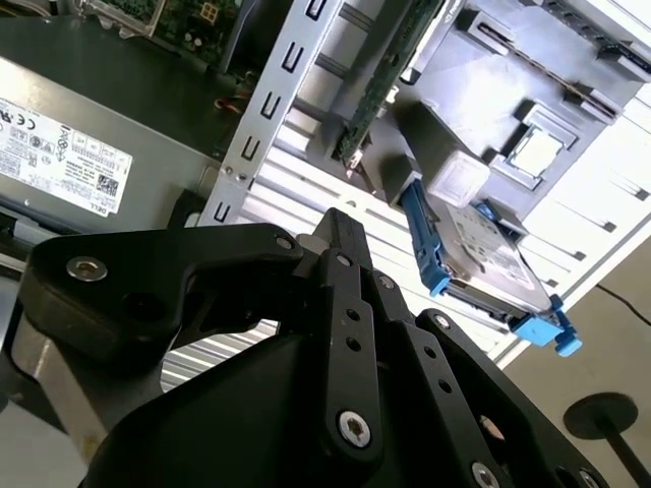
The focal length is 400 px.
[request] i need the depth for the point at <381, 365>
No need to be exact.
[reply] I'd estimate 4 in.
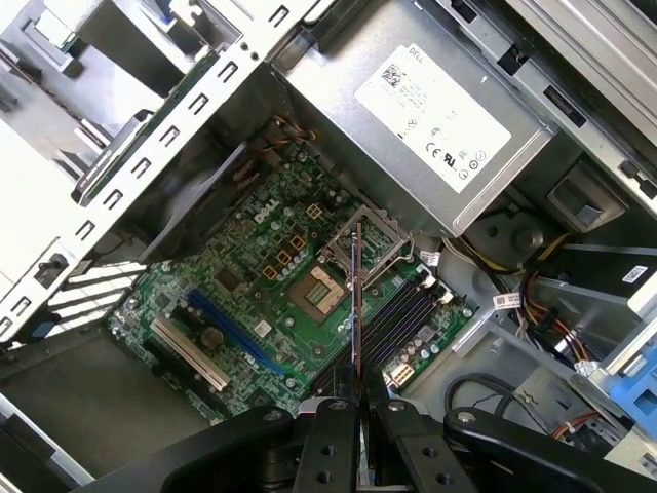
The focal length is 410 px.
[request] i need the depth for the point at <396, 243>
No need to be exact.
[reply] I'd estimate 13 in.
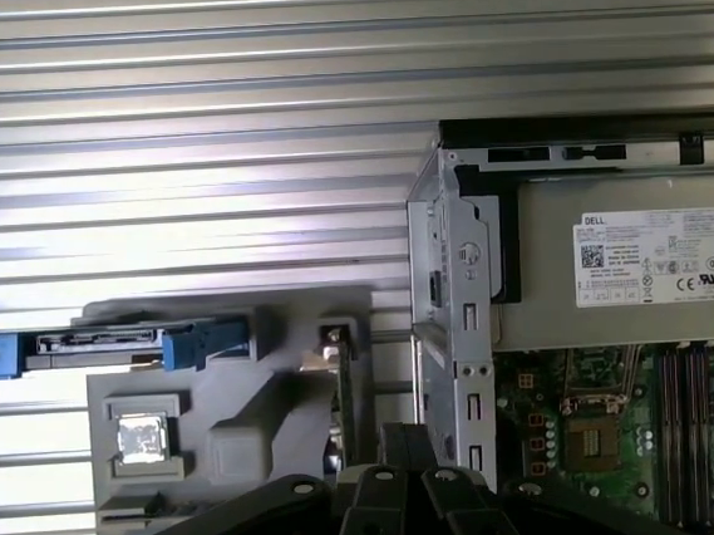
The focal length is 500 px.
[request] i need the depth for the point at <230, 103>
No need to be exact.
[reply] I'd estimate 15 in.
